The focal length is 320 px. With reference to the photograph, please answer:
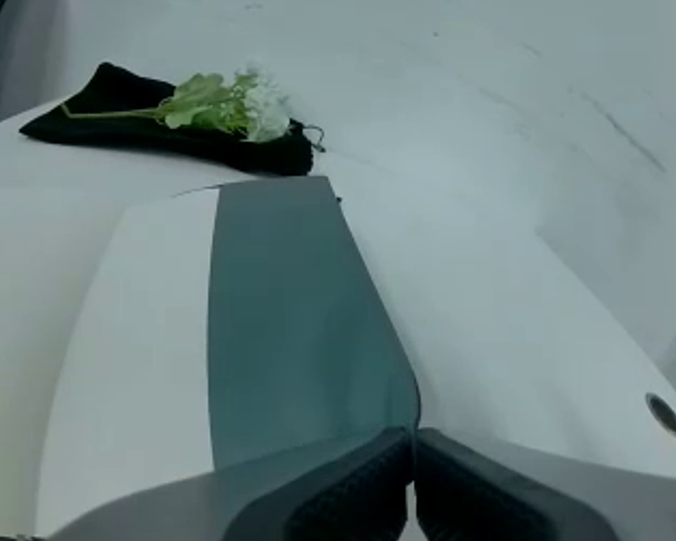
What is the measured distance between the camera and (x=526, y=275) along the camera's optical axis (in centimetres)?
43.5

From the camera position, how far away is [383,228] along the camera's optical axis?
0.382 metres

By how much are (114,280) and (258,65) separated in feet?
1.393

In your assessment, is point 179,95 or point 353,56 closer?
point 179,95

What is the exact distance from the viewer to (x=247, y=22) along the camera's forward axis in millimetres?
429

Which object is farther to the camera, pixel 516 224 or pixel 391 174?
pixel 516 224

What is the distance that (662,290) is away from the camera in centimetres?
83.8

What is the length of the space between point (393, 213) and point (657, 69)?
703 mm

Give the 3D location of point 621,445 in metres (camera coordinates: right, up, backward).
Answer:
(0.254, -0.167, -0.206)

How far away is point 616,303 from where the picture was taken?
0.854 meters

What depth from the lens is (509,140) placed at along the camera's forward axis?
0.544 meters

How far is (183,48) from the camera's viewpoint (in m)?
0.443

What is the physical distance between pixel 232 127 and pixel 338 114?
0.708 feet

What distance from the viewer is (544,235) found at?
2.218ft

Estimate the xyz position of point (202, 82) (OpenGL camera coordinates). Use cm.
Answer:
(-17.1, 22.5, -36.4)

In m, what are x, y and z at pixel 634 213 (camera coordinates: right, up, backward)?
(0.790, 0.163, -0.645)

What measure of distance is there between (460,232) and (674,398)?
16.46 inches

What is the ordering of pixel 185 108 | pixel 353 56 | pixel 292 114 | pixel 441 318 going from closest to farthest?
pixel 441 318 < pixel 185 108 < pixel 353 56 < pixel 292 114

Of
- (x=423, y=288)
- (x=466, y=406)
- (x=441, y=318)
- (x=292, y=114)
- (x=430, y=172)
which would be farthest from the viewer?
(x=430, y=172)

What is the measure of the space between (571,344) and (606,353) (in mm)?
77

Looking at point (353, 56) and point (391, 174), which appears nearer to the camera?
point (353, 56)

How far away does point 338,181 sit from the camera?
1.480 ft

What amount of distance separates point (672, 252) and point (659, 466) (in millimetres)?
1009
